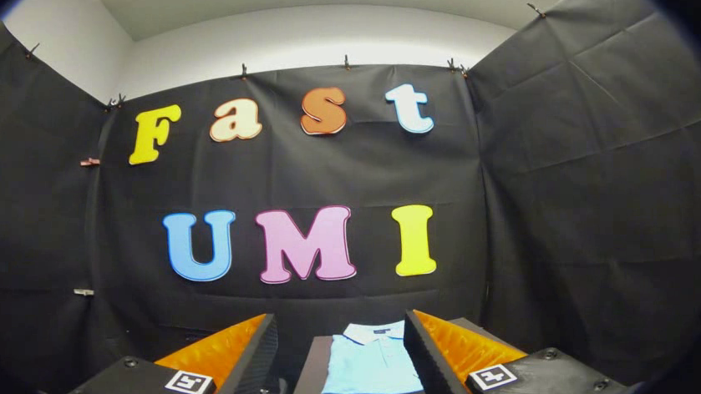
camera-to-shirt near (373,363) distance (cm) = 39.8
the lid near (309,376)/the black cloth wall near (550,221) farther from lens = black cloth wall
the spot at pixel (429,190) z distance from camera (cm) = 105.0
